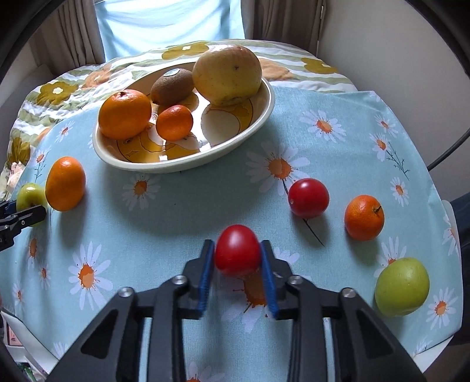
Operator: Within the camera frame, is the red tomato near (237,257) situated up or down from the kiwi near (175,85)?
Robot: down
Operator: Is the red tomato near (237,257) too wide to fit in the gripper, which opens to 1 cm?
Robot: yes
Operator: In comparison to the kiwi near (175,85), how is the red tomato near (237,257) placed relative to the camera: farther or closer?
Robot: closer
